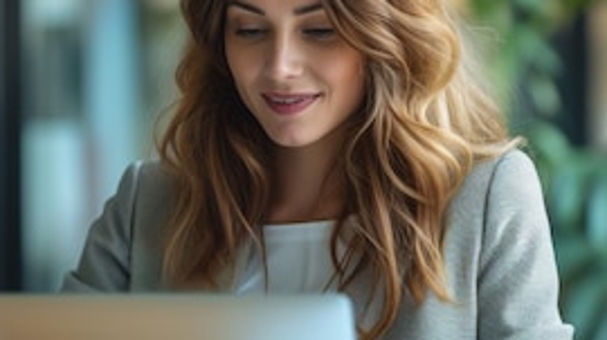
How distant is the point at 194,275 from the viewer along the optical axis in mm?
2909

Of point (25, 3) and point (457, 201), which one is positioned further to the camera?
point (25, 3)

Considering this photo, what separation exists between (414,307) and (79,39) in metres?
3.41

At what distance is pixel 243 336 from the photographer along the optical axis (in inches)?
81.9

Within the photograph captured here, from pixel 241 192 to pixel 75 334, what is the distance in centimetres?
87

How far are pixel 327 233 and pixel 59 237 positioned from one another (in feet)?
10.6

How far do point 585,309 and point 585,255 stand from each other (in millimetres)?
135

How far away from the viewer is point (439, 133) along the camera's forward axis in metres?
2.87

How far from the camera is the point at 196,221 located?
9.61ft

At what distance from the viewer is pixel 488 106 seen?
3.03 meters

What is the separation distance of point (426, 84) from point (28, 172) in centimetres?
327

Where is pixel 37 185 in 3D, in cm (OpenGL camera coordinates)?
(-73, -4, -606)

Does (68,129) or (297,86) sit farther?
(68,129)

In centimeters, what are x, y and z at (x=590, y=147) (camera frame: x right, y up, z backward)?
(75, 6, -586)

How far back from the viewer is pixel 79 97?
605cm

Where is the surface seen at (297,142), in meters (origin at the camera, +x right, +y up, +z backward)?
(-0.01, 0.03, -2.82)

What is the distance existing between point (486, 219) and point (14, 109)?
335 centimetres

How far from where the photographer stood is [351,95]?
2868mm

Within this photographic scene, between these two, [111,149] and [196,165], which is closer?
[196,165]

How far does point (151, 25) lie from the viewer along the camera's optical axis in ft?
19.5

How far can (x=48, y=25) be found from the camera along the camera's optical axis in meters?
6.07
